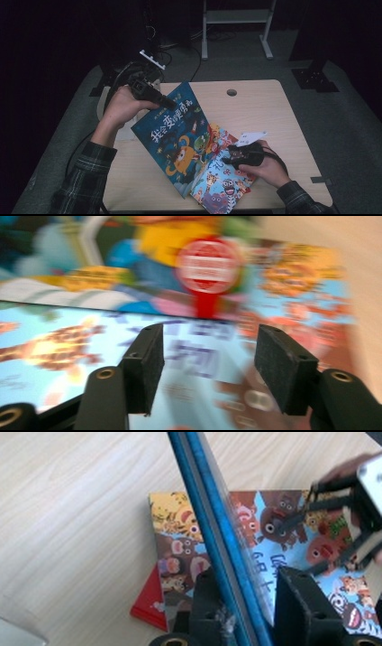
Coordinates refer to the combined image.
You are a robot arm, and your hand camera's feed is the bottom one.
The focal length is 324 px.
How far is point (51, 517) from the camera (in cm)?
35.1
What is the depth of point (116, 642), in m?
0.34
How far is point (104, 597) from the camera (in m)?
0.34
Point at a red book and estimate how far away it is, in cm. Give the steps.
Pixel: (147, 603)
Endpoints: (135, 601), (162, 597)
Apparent size = √((162 − 135)² + (601 − 597)²) = 27 px
Actual size ≈ 2.8 cm
Distance = focal length × actual size ÷ apparent size = 324 × 2.8 ÷ 27 = 33.6 cm
